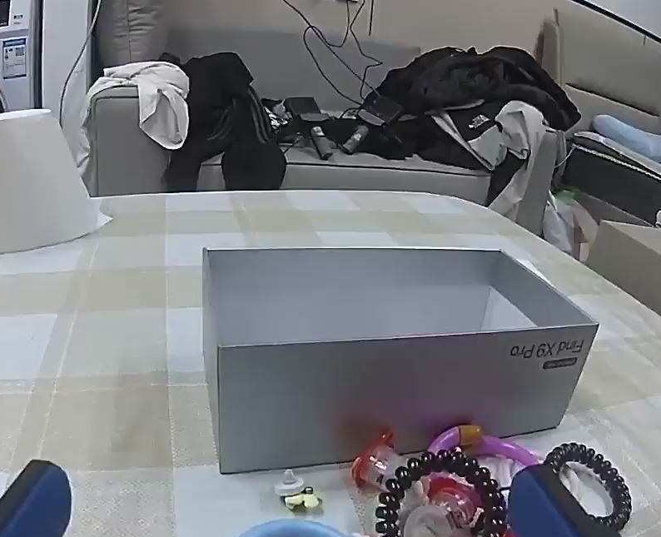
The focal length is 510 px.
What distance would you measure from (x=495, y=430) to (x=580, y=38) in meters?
2.458

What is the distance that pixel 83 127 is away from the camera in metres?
1.102

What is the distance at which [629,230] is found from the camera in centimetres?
50.7

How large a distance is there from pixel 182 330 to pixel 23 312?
0.115 metres

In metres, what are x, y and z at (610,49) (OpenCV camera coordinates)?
(1.420, -1.134, 2.145)

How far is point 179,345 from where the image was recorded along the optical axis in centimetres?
28.8

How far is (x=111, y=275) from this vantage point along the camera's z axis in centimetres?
36.5

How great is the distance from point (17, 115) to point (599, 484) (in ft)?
1.656

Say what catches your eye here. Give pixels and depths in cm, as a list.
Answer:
- white paper roll (22, 179): 37.8 cm

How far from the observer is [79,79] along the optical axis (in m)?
1.194

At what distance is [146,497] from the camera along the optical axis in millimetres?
180

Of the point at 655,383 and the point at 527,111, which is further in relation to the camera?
the point at 527,111

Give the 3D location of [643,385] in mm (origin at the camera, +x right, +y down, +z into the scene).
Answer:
(219, 73, 302)

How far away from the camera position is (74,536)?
154mm

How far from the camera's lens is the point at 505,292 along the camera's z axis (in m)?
0.301

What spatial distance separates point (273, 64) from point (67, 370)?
1659mm

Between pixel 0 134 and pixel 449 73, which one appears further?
pixel 449 73
